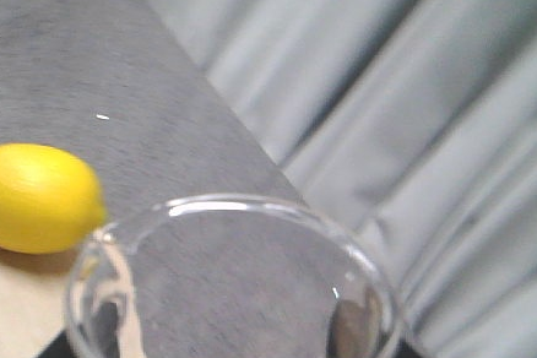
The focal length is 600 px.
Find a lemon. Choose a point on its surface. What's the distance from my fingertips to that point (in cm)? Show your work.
Where the fingertips would meet: at (235, 344), depth ~ 11.7 cm
Lemon: at (28, 198), depth ~ 33.4 cm
Ahead = object depth - fingertip depth = 33.4 - 11.7 = 21.7 cm
Right of the fingertips ~ -11.3 cm
Down from the fingertips ~ -2.3 cm
Distance = sqrt(ahead**2 + right**2 + down**2) = sqrt(21.7**2 + (-11.3)**2 + (-2.3)**2) = 24.6 cm
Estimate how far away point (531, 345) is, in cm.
51.1
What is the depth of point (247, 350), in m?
0.121
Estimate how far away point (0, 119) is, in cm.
49.9
